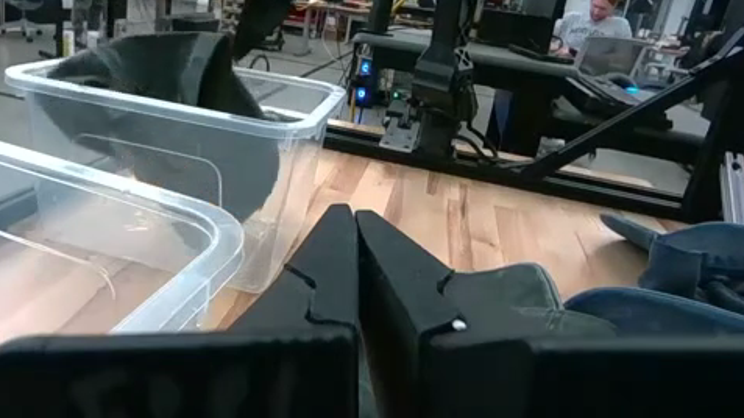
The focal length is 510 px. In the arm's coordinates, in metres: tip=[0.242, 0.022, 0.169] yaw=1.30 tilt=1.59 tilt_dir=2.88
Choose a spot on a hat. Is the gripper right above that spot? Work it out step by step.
Hat: pixel (169, 75)
Where the gripper would land: below the picture
Gap right in the picture ≈ -0.149 m
Gap up in the picture ≈ 0.390 m
Picture right, in the arm's axes = (cos(yaw), sin(yaw)) = (cos(1.30), sin(1.30)) = (0.267, 0.964)
Picture up, in the arm's axes = (-sin(yaw), cos(yaw)) = (-0.964, 0.267)
Move = gap right × picture right + gap up × picture up = -0.149 × (0.267, 0.964) + 0.390 × (-0.964, 0.267) = (-0.416, -0.040) m
Goal = tip + move = (0.242, 0.022) + (-0.416, -0.040) = (-0.174, -0.018) m
Distance to move = √((-0.416)² + (-0.040)²) = 0.418 m
Lined up (within 0.02 m)? 0.418 ≥ 0.02, so no
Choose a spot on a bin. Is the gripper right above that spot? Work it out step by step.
Bin: pixel (206, 130)
Where the gripper would land: below the picture
Gap right in the picture ≈ -0.087 m
Gap up in the picture ≈ 0.277 m
Picture right, in the arm's axes = (cos(yaw), sin(yaw)) = (cos(1.30), sin(1.30)) = (0.267, 0.964)
Picture up, in the arm's axes = (-sin(yaw), cos(yaw)) = (-0.964, 0.267)
Move = gap right × picture right + gap up × picture up = -0.087 × (0.267, 0.964) + 0.277 × (-0.964, 0.267) = (-0.290, -0.010) m
Goal = tip + move = (0.242, 0.022) + (-0.290, -0.010) = (-0.048, 0.012) m
Distance to move = √((-0.290)² + (-0.010)²) = 0.290 m
Lined up (within 0.02 m)? 0.290 ≥ 0.02, so no
